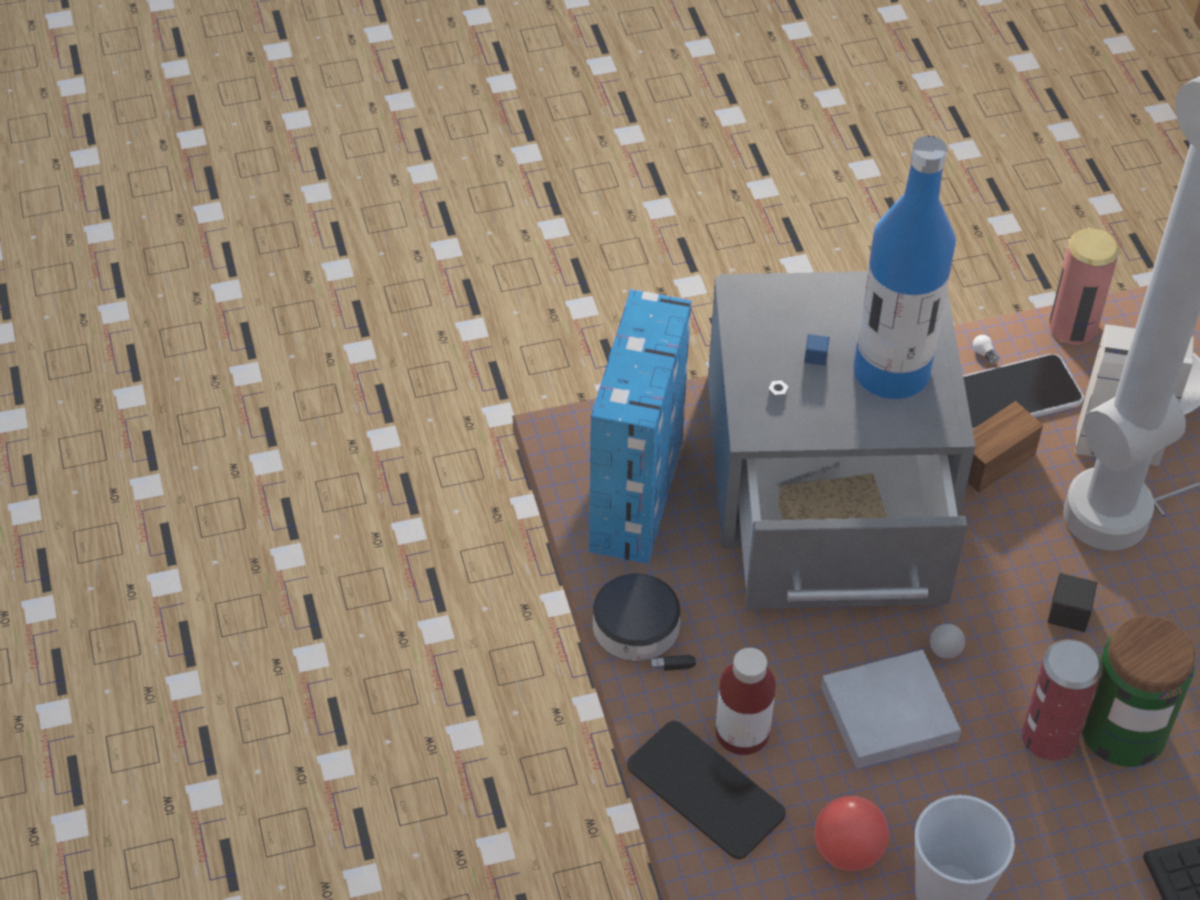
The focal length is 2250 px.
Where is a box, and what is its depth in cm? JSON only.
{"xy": [890, 709], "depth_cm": 212.8}
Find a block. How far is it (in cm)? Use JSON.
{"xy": [1003, 445], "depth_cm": 229.3}
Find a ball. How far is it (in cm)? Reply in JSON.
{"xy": [947, 641], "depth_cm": 216.6}
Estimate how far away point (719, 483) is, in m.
2.285
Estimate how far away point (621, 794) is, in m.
2.816
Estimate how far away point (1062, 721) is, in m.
2.060
